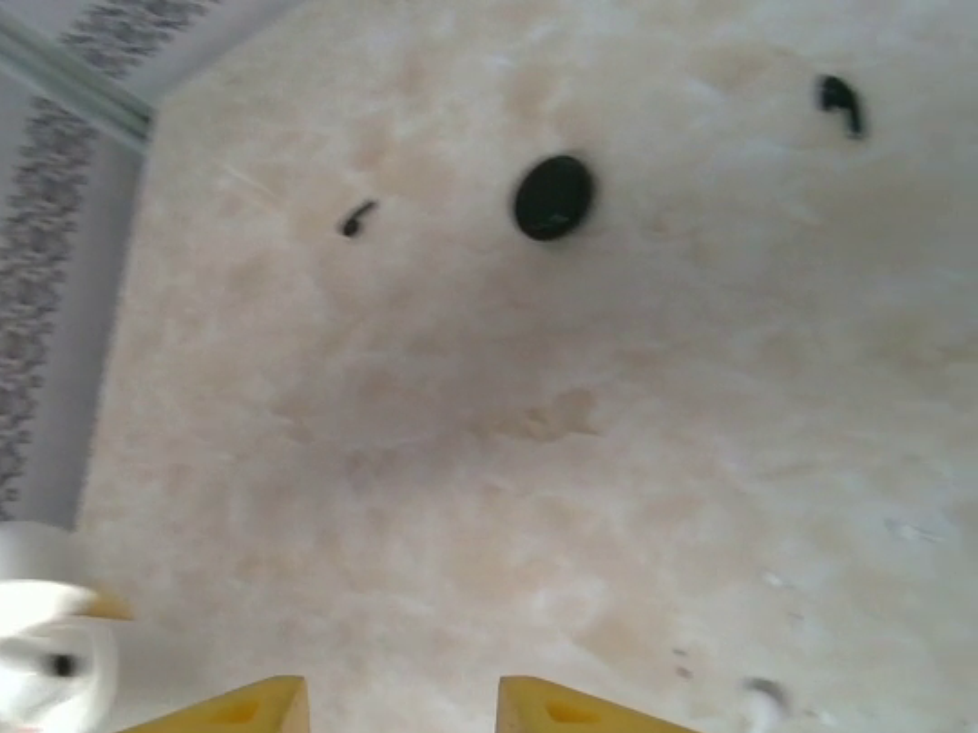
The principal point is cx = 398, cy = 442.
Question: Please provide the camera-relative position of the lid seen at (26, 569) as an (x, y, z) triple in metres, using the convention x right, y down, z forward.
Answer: (-0.062, 0.021, 0.117)

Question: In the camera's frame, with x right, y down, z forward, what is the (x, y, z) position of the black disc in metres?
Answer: (0.088, -0.139, 0.394)

